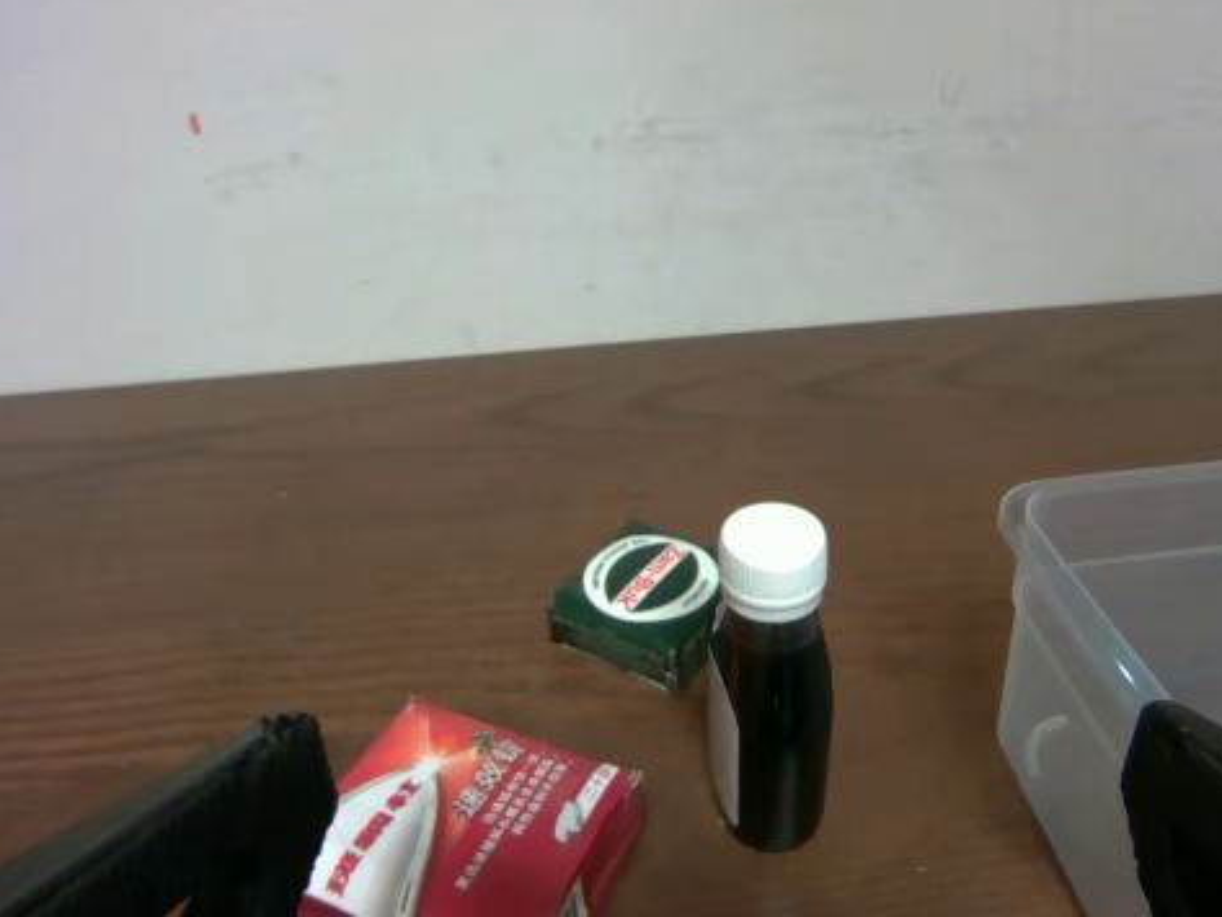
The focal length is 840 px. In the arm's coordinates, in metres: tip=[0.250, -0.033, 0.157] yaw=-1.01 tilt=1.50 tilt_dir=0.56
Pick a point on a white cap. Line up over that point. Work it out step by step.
White cap: at (771, 546)
Where the gripper would land: below the picture
Offset right in the picture ~ 0.017 m
Offset up in the picture ~ 0.117 m
Picture right, in the arm's axes = (cos(yaw), sin(yaw)) = (cos(-1.01), sin(-1.01)) = (0.532, -0.847)
Picture up, in the arm's axes = (-sin(yaw), cos(yaw)) = (0.847, 0.532)
Move = offset right * picture right + offset up * picture up = 0.017 * (0.532, -0.847) + 0.117 * (0.847, 0.532) = (0.108, 0.048) m
Goal = tip + move = (0.250, -0.033) + (0.108, 0.048) = (0.358, 0.015) m
Length of the move = sqrt(0.108**2 + 0.048**2) = 0.118 m
Lined up before the move (within 0.02 m)? 0.118 >= 0.02, so no
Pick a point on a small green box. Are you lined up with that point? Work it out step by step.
Small green box: at (634, 608)
Where the gripper would land: below the picture
Offset right in the picture ~ -0.030 m
Offset up in the picture ~ 0.193 m
Picture right, in the arm's axes = (cos(yaw), sin(yaw)) = (cos(-1.01), sin(-1.01)) = (0.532, -0.847)
Picture up, in the arm's axes = (-sin(yaw), cos(yaw)) = (0.847, 0.532)
Move = offset right * picture right + offset up * picture up = -0.030 * (0.532, -0.847) + 0.193 * (0.847, 0.532) = (0.148, 0.128) m
Goal = tip + move = (0.250, -0.033) + (0.148, 0.128) = (0.398, 0.095) m
Length of the move = sqrt(0.148**2 + 0.128**2) = 0.196 m
Lined up (within 0.02 m)? 0.196 >= 0.02, so no
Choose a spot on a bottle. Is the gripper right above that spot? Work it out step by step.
Bottle: at (771, 667)
Where the gripper would land: below the picture
Offset right in the picture ~ 0.018 m
Offset up in the picture ~ 0.108 m
Picture right, in the arm's axes = (cos(yaw), sin(yaw)) = (cos(-1.01), sin(-1.01)) = (0.532, -0.847)
Picture up, in the arm's axes = (-sin(yaw), cos(yaw)) = (0.847, 0.532)
Move = offset right * picture right + offset up * picture up = 0.018 * (0.532, -0.847) + 0.108 * (0.847, 0.532) = (0.101, 0.042) m
Goal = tip + move = (0.250, -0.033) + (0.101, 0.042) = (0.351, 0.009) m
Length of the move = sqrt(0.101**2 + 0.042**2) = 0.109 m
Lined up (within 0.02 m)? 0.109 >= 0.02, so no
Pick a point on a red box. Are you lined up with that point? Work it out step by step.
Red box: at (484, 827)
Where the gripper would land: below the picture
Offset right in the picture ~ -0.064 m
Offset up in the picture ~ 0.088 m
Picture right, in the arm's axes = (cos(yaw), sin(yaw)) = (cos(-1.01), sin(-1.01)) = (0.532, -0.847)
Picture up, in the arm's axes = (-sin(yaw), cos(yaw)) = (0.847, 0.532)
Move = offset right * picture right + offset up * picture up = -0.064 * (0.532, -0.847) + 0.088 * (0.847, 0.532) = (0.040, 0.101) m
Goal = tip + move = (0.250, -0.033) + (0.040, 0.101) = (0.290, 0.068) m
Length of the move = sqrt(0.040**2 + 0.101**2) = 0.109 m
Lined up (within 0.02 m)? 0.109 >= 0.02, so no
